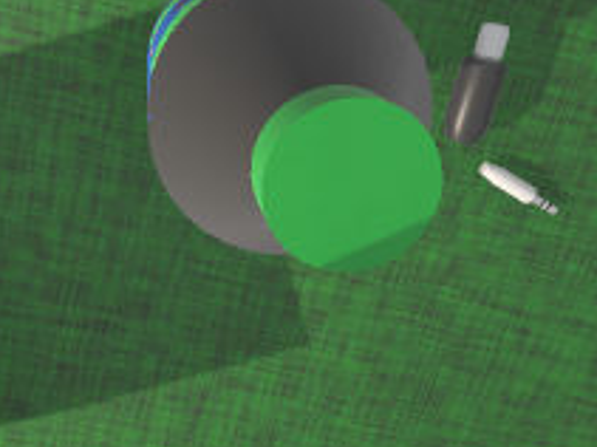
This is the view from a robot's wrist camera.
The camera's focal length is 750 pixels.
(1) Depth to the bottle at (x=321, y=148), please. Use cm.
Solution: 12.4 centimetres
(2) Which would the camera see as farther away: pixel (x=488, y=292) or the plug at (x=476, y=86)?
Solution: Pixel (x=488, y=292)
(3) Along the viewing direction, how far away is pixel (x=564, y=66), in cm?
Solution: 32.4 centimetres
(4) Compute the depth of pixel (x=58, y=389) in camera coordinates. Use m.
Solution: 0.329 metres
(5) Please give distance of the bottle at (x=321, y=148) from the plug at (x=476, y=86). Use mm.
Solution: 194 millimetres
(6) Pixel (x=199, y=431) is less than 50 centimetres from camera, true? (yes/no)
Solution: Yes
